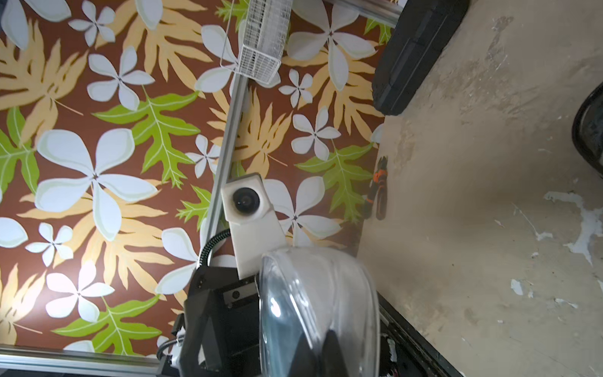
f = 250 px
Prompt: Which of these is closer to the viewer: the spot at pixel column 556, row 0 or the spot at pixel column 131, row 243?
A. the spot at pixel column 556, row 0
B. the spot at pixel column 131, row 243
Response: A.

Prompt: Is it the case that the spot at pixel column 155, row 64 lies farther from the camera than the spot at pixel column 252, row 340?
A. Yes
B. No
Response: A.

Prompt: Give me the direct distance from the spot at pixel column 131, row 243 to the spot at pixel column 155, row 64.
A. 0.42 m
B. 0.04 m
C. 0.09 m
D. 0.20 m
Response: A.

